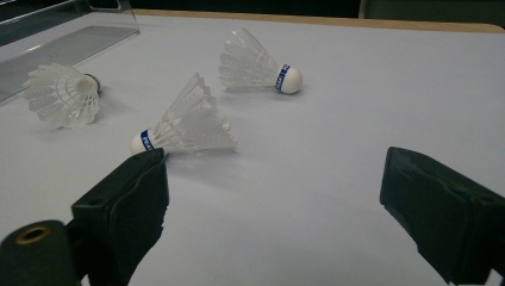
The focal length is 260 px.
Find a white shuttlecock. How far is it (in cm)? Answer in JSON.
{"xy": [62, 91], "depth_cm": 25.9}
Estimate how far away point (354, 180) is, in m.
0.18
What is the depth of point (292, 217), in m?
0.16
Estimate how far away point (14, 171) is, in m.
0.22
